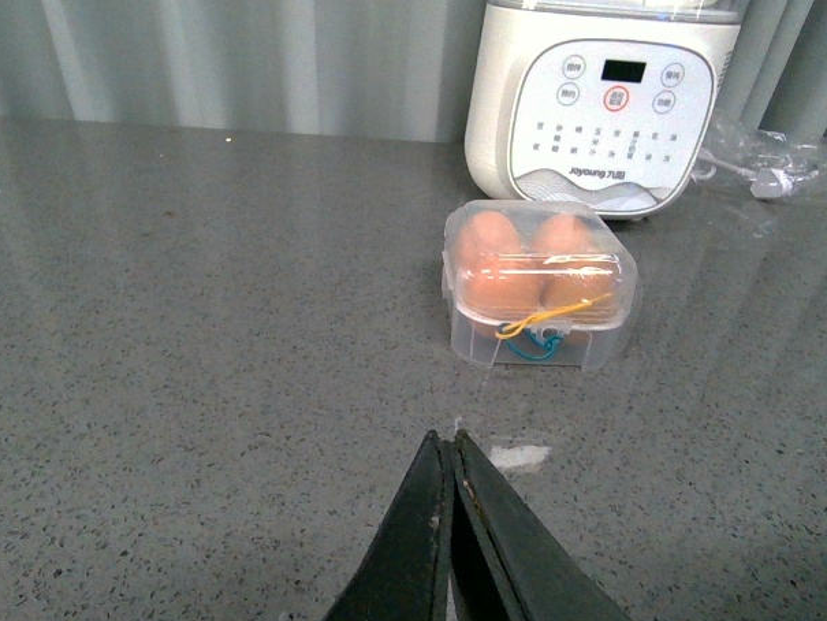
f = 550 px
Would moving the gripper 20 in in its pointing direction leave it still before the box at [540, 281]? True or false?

False

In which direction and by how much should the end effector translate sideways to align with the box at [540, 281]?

Approximately 7.2 cm to the right.

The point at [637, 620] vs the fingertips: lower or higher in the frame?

The point at [637, 620] is lower in the frame.

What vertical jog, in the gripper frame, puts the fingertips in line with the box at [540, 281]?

You'd move 5.0 cm down.

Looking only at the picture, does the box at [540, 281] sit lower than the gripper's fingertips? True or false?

False.

